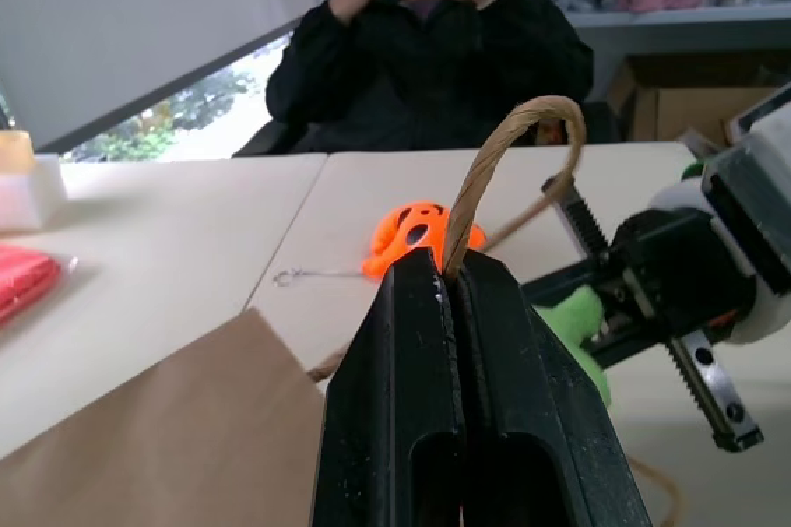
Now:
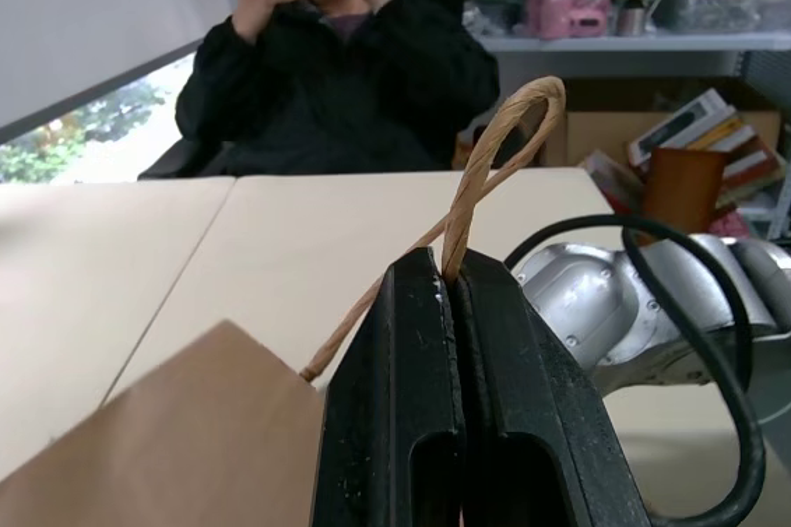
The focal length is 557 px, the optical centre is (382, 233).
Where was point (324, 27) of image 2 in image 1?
[406, 10]
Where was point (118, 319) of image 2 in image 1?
[224, 282]
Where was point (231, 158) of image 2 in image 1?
[317, 138]
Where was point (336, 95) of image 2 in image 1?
[420, 74]
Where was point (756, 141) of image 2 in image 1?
out of view
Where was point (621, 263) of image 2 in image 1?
moved
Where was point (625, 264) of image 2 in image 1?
moved
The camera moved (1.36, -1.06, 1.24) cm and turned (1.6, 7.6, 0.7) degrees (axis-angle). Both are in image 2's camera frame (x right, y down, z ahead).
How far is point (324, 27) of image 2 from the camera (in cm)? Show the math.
Same point in image 1: (406, 10)
Lens distortion: small
Corrected for the turn = (406, 10) rotated by (-1.6, -7.6, -0.7) degrees = (329, 27)
Disparity in x = 329 − 324 = 5 px, too small to triangulate
Depth by eye ≈ 91.5 cm
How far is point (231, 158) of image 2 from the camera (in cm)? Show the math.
Same point in image 1: (317, 138)
Lens distortion: small
Corrected for the turn = (317, 138) rotated by (-1.6, -7.6, -0.7) degrees = (240, 153)
Disparity in x = 240 − 231 = 9 px, too small to triangulate
Depth by eye ≈ 95.1 cm
